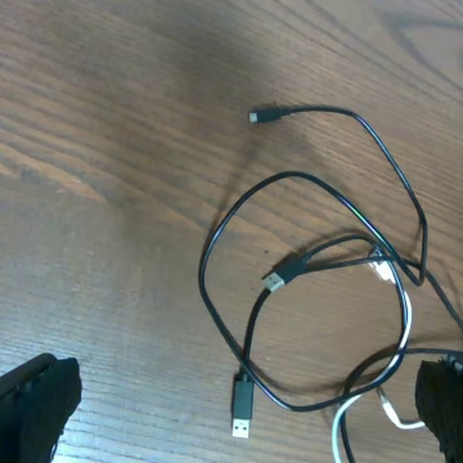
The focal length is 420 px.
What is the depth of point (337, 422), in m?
0.336
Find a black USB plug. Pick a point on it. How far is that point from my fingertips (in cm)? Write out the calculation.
Where the fingertips would meet: at (248, 380), depth ≈ 9.5 cm
Black USB plug: at (245, 386), depth ≈ 31.4 cm
Forward = object depth - fingertip depth = 31.4 - 9.5 = 21.9 cm
Right of the fingertips ≈ -0.5 cm
Down from the fingertips ≈ 8.2 cm
Distance = sqrt(forward^2 + right^2 + down^2) = sqrt(21.9^2 + (-0.5)^2 + 8.2^2) = 23.4 cm
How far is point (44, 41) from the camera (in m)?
0.299
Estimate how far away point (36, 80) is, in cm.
29.5
